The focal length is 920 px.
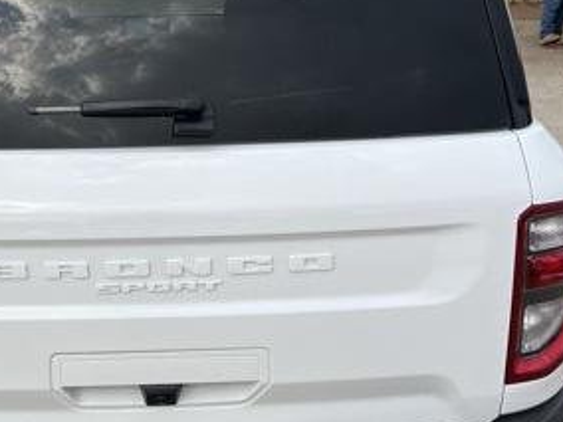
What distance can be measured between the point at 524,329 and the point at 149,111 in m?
0.89

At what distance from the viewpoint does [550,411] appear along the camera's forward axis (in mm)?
2102

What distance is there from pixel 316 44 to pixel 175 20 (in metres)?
0.29

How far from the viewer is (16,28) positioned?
1.82 metres

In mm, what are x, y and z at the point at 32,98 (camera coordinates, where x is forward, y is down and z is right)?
(1795, -226, -496)

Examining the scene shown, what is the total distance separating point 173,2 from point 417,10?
502mm

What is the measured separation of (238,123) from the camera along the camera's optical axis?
6.03 feet

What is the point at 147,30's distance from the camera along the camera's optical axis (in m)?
1.86

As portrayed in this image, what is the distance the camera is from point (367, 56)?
192 centimetres

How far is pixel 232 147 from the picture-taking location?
5.99 feet

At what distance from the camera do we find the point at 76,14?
6.05 feet

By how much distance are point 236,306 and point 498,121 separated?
2.16ft

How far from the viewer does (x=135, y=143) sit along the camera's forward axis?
180cm

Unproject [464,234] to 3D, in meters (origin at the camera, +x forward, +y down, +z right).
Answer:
(1.88, 0.04, 0.35)

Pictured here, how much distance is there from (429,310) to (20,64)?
95cm

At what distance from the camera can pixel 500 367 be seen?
1986 millimetres

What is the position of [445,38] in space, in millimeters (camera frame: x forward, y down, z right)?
(1955, -355, 330)

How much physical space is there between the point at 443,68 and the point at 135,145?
65 centimetres
